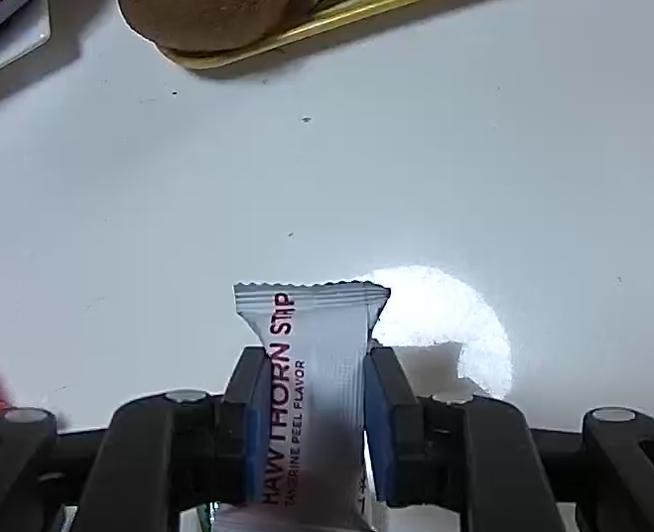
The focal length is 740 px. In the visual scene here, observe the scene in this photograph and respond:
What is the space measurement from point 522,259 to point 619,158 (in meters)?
0.05

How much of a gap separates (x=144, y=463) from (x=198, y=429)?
23mm

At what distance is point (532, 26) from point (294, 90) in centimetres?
8.9

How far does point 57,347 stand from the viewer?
27.4 cm

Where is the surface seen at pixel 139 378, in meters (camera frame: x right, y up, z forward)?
(-0.067, -0.041, 0.260)

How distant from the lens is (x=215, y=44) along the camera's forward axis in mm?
250

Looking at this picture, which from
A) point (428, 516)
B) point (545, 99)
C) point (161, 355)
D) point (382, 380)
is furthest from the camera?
point (161, 355)

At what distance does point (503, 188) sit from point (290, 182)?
74 millimetres

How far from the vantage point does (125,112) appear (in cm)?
28.6

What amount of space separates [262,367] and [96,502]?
65 mm

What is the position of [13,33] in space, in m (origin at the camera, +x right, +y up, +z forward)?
(-0.136, 0.098, 0.288)

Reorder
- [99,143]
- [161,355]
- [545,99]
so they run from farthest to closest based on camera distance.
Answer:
[99,143], [161,355], [545,99]

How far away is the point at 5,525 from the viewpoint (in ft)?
0.23

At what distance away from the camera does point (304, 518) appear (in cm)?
13.5

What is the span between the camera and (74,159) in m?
0.29

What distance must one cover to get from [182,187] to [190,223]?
0.049 ft

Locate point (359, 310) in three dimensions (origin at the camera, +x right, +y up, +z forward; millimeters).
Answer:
(7, -9, 148)

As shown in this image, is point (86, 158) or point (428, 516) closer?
point (428, 516)

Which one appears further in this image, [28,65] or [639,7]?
[28,65]

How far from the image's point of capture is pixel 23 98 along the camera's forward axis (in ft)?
1.01

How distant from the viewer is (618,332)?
21.3cm

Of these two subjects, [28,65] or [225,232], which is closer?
[225,232]

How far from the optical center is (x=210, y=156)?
269mm
